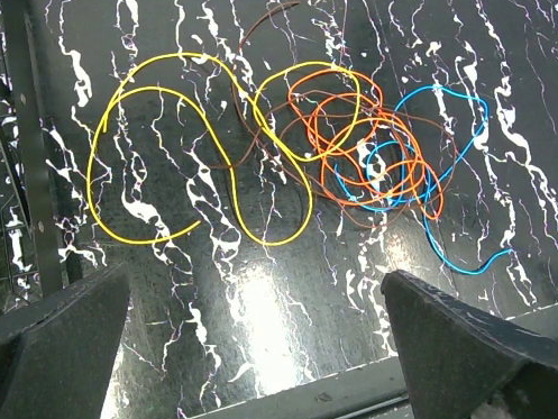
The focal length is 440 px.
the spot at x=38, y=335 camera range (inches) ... 3.3
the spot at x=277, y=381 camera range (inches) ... 14.4
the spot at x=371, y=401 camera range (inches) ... 15.1
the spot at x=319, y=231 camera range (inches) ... 15.7
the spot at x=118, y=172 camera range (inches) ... 14.5
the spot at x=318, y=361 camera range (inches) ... 14.8
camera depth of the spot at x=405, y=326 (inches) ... 5.2
